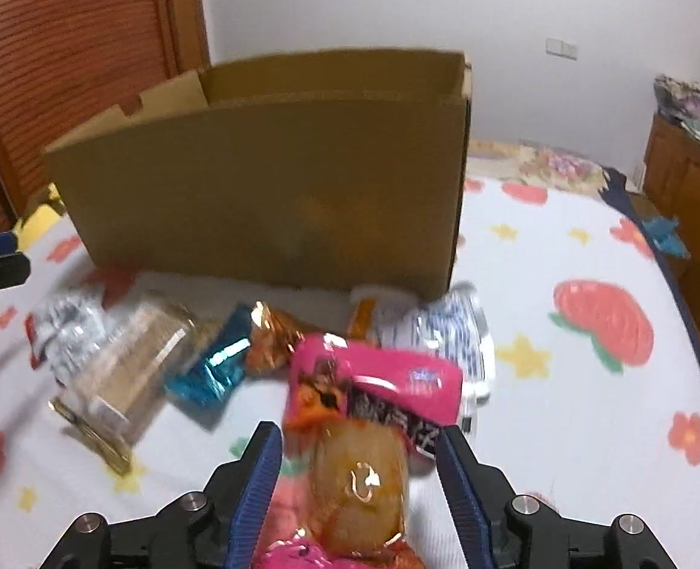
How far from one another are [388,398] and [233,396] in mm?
83

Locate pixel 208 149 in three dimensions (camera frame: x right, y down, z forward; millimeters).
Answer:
(-72, -71, 174)

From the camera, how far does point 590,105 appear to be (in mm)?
1508

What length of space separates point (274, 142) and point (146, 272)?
0.560ft

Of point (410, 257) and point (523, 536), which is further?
point (410, 257)

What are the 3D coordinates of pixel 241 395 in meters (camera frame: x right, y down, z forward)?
(-0.055, 0.055, 0.177)

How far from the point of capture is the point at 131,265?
0.27 meters

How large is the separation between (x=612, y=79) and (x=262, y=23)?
73.95 inches

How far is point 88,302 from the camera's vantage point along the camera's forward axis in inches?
8.89

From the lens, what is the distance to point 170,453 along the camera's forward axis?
0.501ft

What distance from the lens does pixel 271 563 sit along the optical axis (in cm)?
9.3

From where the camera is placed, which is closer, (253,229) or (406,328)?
(406,328)

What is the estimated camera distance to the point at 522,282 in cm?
22.6

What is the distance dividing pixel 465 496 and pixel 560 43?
2081 mm

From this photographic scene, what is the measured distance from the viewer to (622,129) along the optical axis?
1510mm

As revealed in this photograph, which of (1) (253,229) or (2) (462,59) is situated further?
(2) (462,59)

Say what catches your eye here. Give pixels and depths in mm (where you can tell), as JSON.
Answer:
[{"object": "box", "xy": [271, 188], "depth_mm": 184}, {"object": "blue foil packet", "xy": [211, 369], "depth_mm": 169}, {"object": "clear window", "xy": [362, 479]}, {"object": "ribbed wooden door", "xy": [65, 54]}, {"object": "orange packet", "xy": [271, 339], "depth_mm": 180}]

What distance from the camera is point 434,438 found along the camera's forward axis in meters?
0.14
